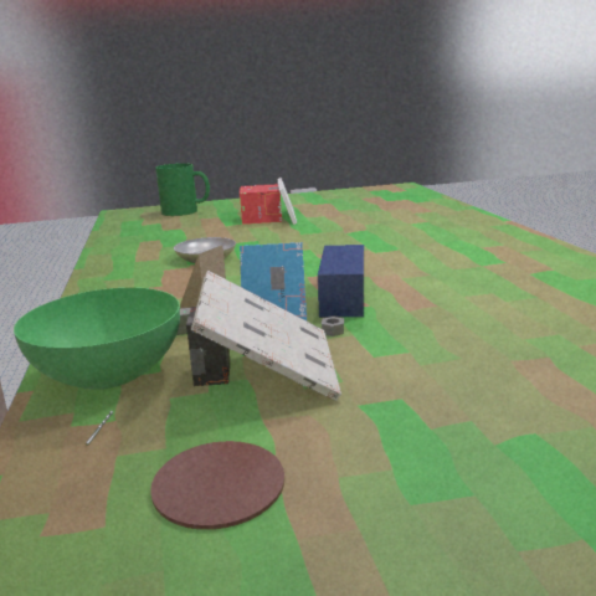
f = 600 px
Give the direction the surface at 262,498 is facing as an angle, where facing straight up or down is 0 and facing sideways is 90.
Around 1°.
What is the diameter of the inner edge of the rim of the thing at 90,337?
Around 16.3 centimetres.
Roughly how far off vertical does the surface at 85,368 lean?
Around 20°.
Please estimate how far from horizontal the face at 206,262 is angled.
Around 90°.
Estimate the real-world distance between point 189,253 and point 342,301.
Around 34.1 centimetres.
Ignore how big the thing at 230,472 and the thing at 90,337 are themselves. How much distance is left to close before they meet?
Around 11.9 centimetres.
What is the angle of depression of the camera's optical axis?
Around 20°.
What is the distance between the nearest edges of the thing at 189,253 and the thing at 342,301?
Around 20.4 centimetres.
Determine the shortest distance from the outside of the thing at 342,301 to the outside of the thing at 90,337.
Around 18.1 centimetres.
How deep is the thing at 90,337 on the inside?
Around 6.3 centimetres.
